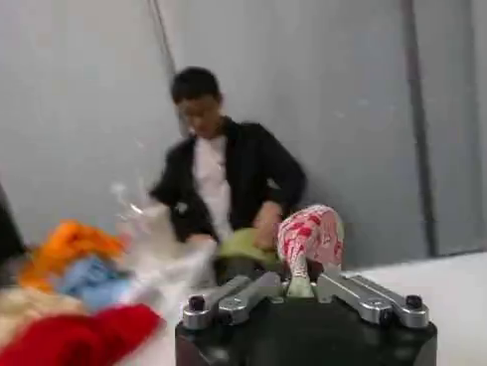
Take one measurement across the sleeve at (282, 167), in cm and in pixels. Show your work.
Physical size ≈ 11.5 cm
Endpoints: (266, 170), (299, 165)
Apparent size = sqrt((299 - 266)^2 + (170 - 165)^2) = 33 px
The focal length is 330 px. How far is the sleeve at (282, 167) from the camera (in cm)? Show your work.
Distance from the camera = focal length * physical size / apparent size = 330 * 11.5 / 33 = 115.0 cm
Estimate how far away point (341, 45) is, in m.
1.67
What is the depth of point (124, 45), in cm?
169.8
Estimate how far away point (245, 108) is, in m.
1.78
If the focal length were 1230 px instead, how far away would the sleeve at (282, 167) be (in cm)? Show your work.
Distance from the camera = focal length * physical size / apparent size = 1230 * 11.5 / 33 = 428.6 cm
